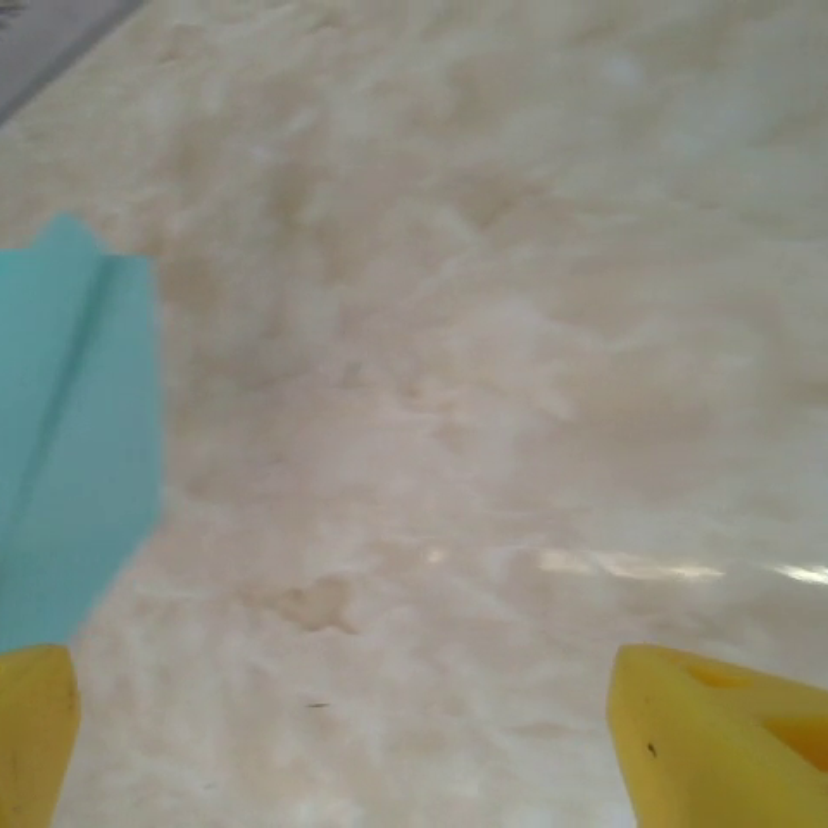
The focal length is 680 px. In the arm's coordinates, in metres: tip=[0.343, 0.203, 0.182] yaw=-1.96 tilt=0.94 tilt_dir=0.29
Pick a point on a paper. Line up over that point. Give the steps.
Paper: at (0, 401)
Going straight down, the gripper lands at: (681, 619)
Error right in the image: about -0.144 m
Error up in the image: about 0.066 m
Image right, in the arm's axes = (cos(yaw), sin(yaw)) = (cos(-1.96), sin(-1.96)) = (-0.379, -0.925)
Image up, in the arm's axes = (-sin(yaw), cos(yaw)) = (0.925, -0.379)
Move = error right * image right + error up * image up = -0.144 * (-0.379, -0.925) + 0.066 * (0.925, -0.379) = (0.116, 0.108) m
Target = tip + move = (0.343, 0.203) + (0.116, 0.108) = (0.459, 0.311) m
Distance to move = sqrt(0.116^2 + 0.108^2) = 0.158 m
Lined up already (within 0.02 m)? 0.158 >= 0.02, so no
